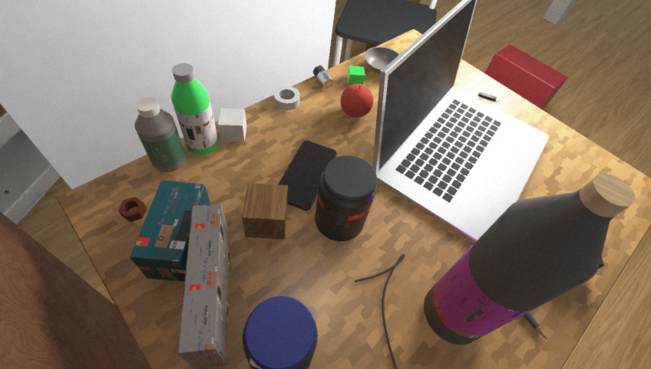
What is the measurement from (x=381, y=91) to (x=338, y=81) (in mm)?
315

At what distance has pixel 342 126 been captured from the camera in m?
0.72

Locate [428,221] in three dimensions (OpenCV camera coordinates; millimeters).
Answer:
(176, 62, 605)

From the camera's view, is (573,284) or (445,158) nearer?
(573,284)

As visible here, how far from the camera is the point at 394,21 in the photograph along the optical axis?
1.67 m

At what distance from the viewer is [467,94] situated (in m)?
0.80

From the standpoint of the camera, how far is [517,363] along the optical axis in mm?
484

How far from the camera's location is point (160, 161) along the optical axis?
587mm

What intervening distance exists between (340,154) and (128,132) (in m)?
0.62

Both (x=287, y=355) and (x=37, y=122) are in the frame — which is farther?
(x=37, y=122)

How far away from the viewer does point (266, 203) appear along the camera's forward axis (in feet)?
1.72

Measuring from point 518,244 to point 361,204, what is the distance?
210mm

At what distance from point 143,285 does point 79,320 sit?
6.60 inches

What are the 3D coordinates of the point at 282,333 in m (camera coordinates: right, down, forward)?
(-0.046, 0.156, 0.375)

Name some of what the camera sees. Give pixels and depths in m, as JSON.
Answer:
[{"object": "bottle", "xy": [193, 111], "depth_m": 0.559}, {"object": "jar", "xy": [280, 335], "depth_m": 0.373}, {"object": "box", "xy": [168, 231], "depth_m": 0.471}]

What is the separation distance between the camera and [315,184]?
617 mm

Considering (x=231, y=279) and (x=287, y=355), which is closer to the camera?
(x=287, y=355)

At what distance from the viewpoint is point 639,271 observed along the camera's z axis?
1.53m
